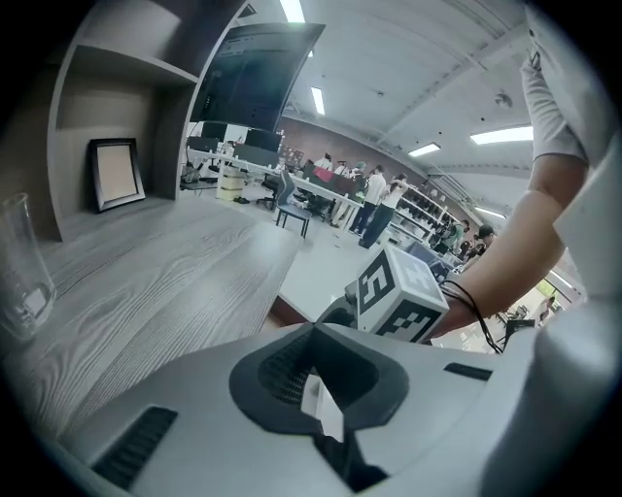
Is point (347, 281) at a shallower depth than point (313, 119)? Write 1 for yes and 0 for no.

1

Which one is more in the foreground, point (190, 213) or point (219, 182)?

point (190, 213)

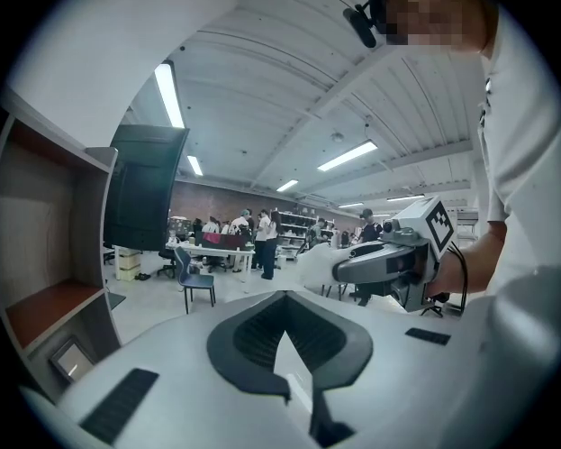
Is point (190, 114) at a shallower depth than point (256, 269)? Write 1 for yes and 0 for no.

1

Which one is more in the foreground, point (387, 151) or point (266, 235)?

point (387, 151)

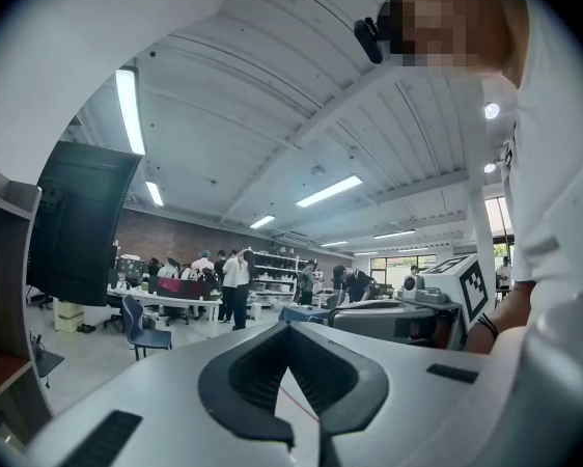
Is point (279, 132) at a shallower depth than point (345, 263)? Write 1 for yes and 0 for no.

1

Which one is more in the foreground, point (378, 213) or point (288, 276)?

point (378, 213)

